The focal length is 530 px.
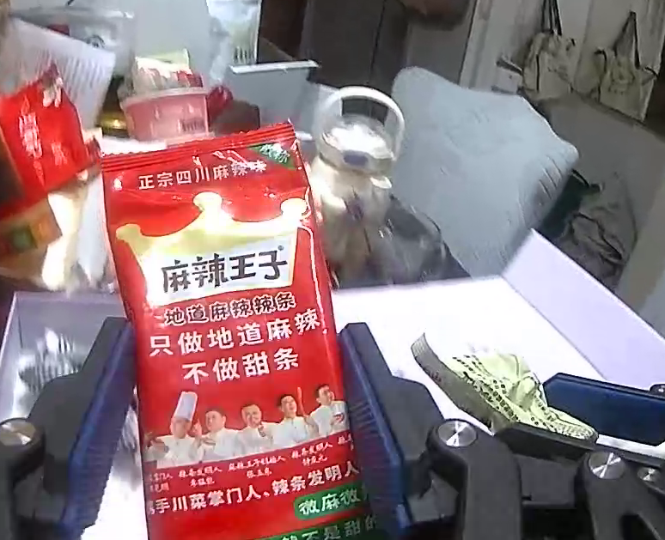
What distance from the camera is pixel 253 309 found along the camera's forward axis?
0.123 metres

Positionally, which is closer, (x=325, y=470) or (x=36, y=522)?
(x=36, y=522)

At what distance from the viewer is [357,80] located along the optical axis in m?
3.285

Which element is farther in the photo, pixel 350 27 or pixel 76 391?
pixel 350 27

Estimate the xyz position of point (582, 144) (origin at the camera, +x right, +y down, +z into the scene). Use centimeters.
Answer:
(120.9, -54.0, 226.6)

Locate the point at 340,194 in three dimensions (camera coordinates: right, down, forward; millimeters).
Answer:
(9, -80, 559)

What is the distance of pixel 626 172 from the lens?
205.1cm

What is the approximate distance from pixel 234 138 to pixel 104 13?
46.3 cm

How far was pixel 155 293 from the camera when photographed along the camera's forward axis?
0.120m

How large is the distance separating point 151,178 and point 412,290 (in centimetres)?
35.7

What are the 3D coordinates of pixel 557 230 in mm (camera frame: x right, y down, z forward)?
(953, -136, 2082)

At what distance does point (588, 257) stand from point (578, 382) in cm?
202.9

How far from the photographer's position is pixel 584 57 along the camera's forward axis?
2.123 m

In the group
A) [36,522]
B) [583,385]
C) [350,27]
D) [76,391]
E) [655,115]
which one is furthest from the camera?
[350,27]

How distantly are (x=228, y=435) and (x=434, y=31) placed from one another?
2.455 meters

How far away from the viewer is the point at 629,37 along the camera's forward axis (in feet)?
6.966

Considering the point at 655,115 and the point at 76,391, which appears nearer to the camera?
the point at 76,391

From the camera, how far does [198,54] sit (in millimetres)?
941

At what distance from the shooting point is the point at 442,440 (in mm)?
83

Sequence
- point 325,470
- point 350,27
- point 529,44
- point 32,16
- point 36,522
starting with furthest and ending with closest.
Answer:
point 350,27 > point 529,44 > point 32,16 > point 325,470 > point 36,522

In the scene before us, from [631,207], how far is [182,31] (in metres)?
1.916

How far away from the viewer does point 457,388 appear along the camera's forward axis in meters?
0.160

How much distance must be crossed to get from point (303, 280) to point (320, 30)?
12.574 ft
